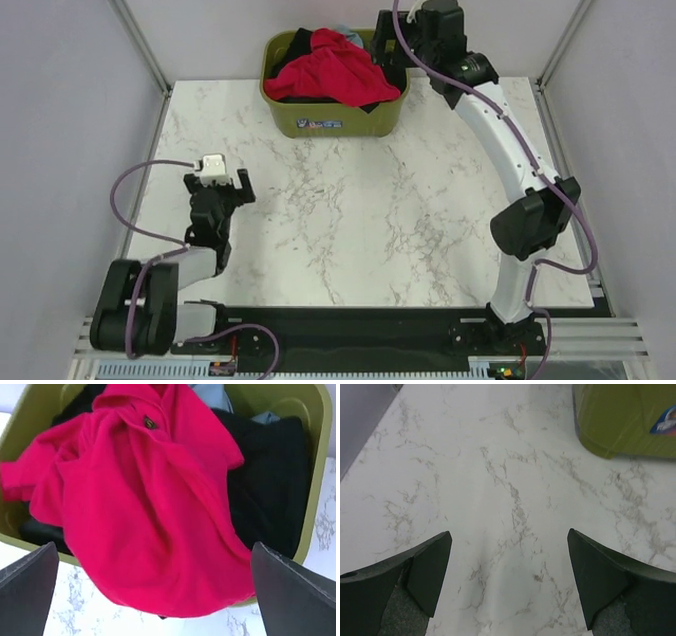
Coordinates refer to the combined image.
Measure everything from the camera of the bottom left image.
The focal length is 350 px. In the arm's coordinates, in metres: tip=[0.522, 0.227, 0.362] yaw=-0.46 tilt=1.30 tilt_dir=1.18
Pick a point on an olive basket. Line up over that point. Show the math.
Olive basket: at (307, 390)
Where the gripper would land: (196, 601)
Error right in the picture ≈ 0.124 m
Error up in the picture ≈ 0.222 m
Picture right, in the arm's axes = (cos(yaw), sin(yaw)) = (cos(-0.46), sin(-0.46)) = (0.896, -0.444)
Picture up, in the arm's axes = (-sin(yaw), cos(yaw)) = (0.444, 0.896)
Move = error right × picture right + error up × picture up = 0.124 × (0.896, -0.444) + 0.222 × (0.444, 0.896) = (0.210, 0.144) m
Target = tip + move = (0.522, 0.227) + (0.210, 0.144) = (0.732, 0.371) m
Length of the move = √(0.210² + 0.144²) = 0.255 m
Lined up before the move (within 0.02 m)? 0.255 ≥ 0.02, so no
